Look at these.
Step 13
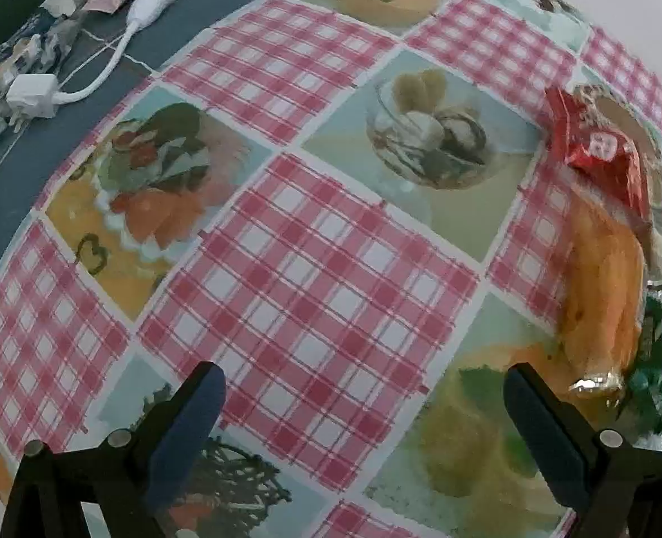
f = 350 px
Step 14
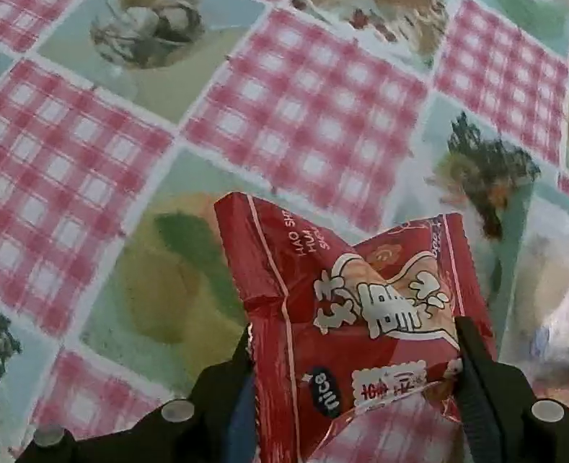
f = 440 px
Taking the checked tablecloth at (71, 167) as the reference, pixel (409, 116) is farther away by 56mm.
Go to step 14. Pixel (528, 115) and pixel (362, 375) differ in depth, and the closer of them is pixel (362, 375).
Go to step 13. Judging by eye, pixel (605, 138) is 137mm from the camera.
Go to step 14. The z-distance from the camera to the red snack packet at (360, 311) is 98mm.
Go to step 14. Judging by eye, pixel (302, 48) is 269mm from the camera.
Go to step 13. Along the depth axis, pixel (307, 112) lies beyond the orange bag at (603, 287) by 61mm.
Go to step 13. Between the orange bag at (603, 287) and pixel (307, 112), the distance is 179mm.
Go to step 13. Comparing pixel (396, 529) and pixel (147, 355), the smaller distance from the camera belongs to pixel (396, 529).
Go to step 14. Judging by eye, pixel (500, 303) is 219mm from the camera.
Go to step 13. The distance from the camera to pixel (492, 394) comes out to 140mm.
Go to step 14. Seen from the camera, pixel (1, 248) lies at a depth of 192mm.
